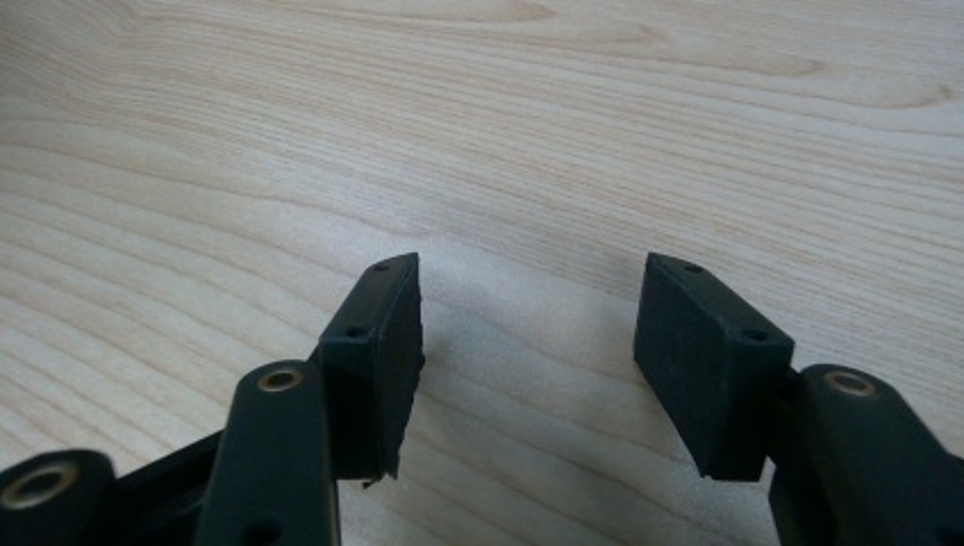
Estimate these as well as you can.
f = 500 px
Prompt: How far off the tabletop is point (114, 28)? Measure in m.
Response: 0.000 metres

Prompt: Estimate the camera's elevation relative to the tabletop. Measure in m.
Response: 0.108 metres

